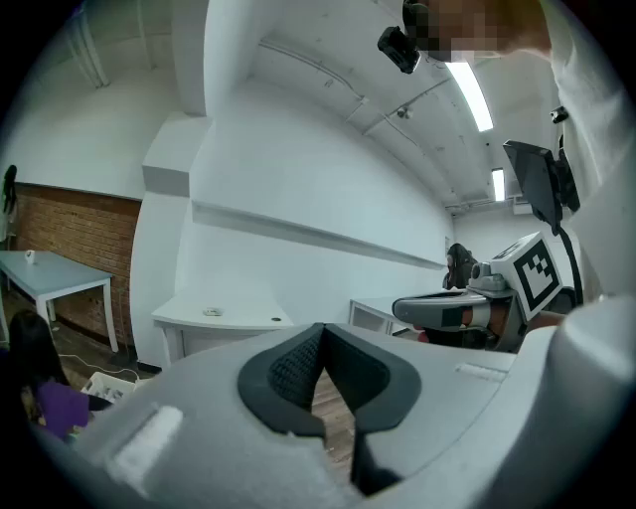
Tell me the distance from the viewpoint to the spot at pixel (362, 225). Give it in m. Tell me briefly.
I'd estimate 1.68 meters.
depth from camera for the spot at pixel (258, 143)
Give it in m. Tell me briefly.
The depth is 1.13 meters.
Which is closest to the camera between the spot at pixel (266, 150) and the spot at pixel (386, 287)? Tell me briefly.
The spot at pixel (266, 150) is in front.
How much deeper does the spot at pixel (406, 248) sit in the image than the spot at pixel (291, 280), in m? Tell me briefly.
Close to 0.73 meters.
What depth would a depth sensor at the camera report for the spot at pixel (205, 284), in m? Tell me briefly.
The camera is 1.06 meters from the spot at pixel (205, 284).
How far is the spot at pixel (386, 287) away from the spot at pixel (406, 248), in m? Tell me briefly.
About 0.71 meters apart.
